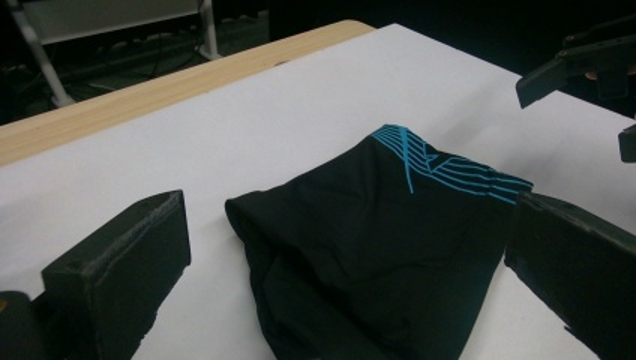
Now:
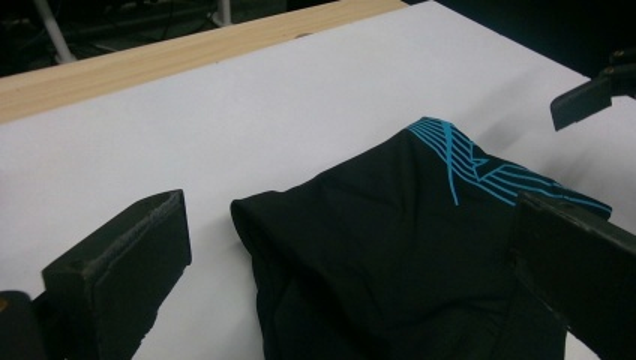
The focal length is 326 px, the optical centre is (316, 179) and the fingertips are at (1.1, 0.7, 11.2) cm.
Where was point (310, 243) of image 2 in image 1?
[289, 226]
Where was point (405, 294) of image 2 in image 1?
[366, 260]
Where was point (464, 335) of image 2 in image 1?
[410, 284]
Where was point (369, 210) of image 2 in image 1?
[338, 201]
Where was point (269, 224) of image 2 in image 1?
[256, 216]
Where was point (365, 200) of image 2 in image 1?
[334, 193]
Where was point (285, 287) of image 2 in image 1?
[271, 263]
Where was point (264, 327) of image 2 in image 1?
[256, 295]
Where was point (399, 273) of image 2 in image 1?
[361, 246]
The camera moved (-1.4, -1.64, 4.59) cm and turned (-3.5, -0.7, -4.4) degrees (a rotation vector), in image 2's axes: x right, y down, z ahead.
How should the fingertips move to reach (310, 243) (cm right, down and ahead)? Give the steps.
Match in image 1: (289, 226)
Lens distortion: small
Without the rotation = (289, 226) rotated by (3.5, 0.7, 4.4) degrees = (290, 204)
Shift in y = 204 - 243 = -39 px
Pixels from centre = 204 - 179 = 25 px
Depth = (focal length * move down - pixels from centre * move ahead) / shift = (326 * (-1.64) - 25 * 4.59) / (-39) = (-534.64 - 114.75) / (-39) = -649.39 / (-39) = 16.7 cm
Right of the camera = (x - centre x) * depth / focal length = (310 - 316) * 16.7 / 326 = -0.3 cm
Down from the camera = (y - centre y) * depth / focal length = (243 - 179) * 16.7 / 326 = 3.3 cm
Offset = (right, down, depth) - fingertips = (-0.3, 3.3, 16.7) - (1.1, 0.7, 11.2) = (-1.4, 2.6, 5.5) cm
Is that point where the fingertips would close? no
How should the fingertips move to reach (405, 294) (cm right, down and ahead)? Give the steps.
Match in image 1: (366, 260)
Lens distortion: small
Without the rotation = (366, 260) rotated by (3.5, 0.7, 4.4) degrees = (364, 243)
Shift in y = 243 - 294 = -51 px
Pixels from centre = 243 - 179 = 64 px
Depth = (focal length * move down - pixels from centre * move ahead) / shift = (326 * (-1.64) - 64 * 4.59) / (-51) = (-534.64 - 293.76) / (-51) = -828.4 / (-51) = 16.2 cm
Right of the camera = (x - centre x) * depth / focal length = (405 - 316) * 16.2 / 326 = 4.4 cm
Down from the camera = (y - centre y) * depth / focal length = (294 - 179) * 16.2 / 326 = 5.7 cm
Offset = (right, down, depth) - fingertips = (4.4, 5.7, 16.2) - (1.1, 0.7, 11.2) = (3.3, 5.0, 5.0) cm
Is that point where the fingertips would close? no
